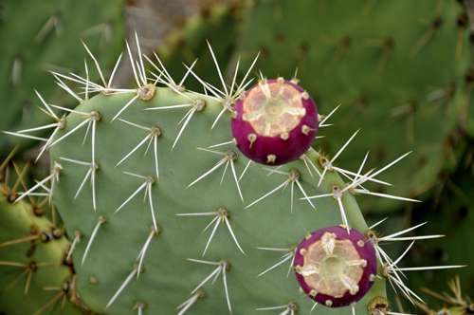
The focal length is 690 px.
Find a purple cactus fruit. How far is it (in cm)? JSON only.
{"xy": [274, 121], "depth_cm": 34.4}
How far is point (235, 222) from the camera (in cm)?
45.8
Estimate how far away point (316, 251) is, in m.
0.358
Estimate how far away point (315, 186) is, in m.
0.414
